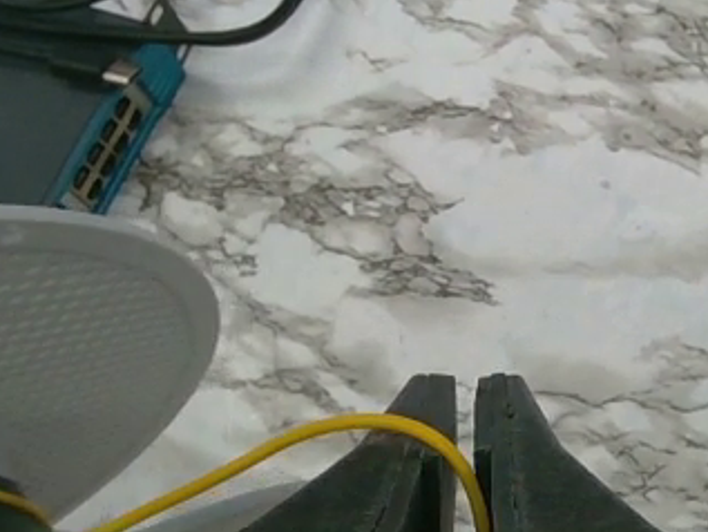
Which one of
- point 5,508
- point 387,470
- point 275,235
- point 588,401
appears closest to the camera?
point 387,470

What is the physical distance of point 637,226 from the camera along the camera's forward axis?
0.415 meters

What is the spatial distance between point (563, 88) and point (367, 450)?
1.248 ft

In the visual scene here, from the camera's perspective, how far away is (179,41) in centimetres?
45.6

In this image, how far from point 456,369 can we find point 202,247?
0.488 feet

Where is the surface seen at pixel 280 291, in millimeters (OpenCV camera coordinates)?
(-35, 13, 449)

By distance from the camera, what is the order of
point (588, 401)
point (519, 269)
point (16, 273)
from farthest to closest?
point (519, 269), point (588, 401), point (16, 273)

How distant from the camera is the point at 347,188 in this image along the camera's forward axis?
461mm

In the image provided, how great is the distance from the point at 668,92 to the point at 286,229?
0.687 feet

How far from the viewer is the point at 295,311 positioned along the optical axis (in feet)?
1.452

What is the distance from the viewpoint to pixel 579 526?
7.9 cm

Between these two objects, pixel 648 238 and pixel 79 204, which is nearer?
pixel 648 238

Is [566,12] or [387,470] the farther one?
[566,12]

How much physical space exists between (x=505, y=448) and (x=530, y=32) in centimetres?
40.2

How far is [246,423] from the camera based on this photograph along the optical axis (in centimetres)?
42.8

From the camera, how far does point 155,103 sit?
49.7 cm

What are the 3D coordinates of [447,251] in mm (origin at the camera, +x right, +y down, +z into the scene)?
(47, -7, 435)

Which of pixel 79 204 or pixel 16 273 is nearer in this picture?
pixel 16 273

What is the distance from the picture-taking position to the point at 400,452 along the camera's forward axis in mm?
105

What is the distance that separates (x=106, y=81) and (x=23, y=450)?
0.273m

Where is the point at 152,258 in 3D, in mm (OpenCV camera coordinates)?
(-43, -2, 201)

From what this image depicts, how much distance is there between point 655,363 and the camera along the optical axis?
0.389 metres

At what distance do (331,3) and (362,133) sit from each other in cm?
8.7
